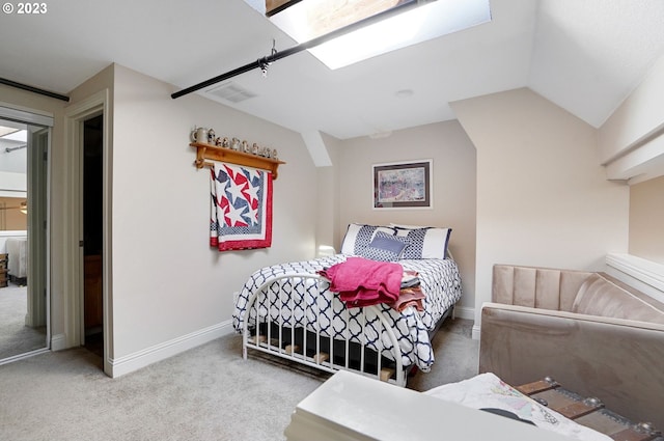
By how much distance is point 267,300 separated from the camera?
7.61ft

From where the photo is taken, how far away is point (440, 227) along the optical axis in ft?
11.9

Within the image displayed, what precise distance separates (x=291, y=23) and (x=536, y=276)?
249 centimetres

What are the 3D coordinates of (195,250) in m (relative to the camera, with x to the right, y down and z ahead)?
(-1.21, 0.27, 2.72)

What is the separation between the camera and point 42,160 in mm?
2867

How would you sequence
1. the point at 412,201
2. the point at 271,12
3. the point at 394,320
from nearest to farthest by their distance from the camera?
the point at 271,12 → the point at 394,320 → the point at 412,201

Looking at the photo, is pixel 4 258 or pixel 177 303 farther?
pixel 4 258

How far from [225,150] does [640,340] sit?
2935 millimetres

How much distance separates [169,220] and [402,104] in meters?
2.40

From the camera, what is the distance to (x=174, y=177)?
255cm

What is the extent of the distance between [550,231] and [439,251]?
975mm

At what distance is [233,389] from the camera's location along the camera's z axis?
6.58 ft

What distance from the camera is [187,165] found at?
104 inches

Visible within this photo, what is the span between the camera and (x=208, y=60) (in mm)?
2186

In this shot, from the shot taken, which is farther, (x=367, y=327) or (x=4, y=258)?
(x=4, y=258)

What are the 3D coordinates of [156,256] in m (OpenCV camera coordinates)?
(-1.39, 0.29, 2.42)

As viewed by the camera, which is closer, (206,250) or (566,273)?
(566,273)

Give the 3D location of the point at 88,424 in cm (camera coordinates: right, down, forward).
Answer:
(-132, 111, 167)

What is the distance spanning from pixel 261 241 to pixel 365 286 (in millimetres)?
1756

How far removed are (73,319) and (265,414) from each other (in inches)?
83.4

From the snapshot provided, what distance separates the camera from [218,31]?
72.6 inches

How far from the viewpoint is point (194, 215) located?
2.71 metres

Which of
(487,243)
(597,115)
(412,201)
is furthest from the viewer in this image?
(412,201)
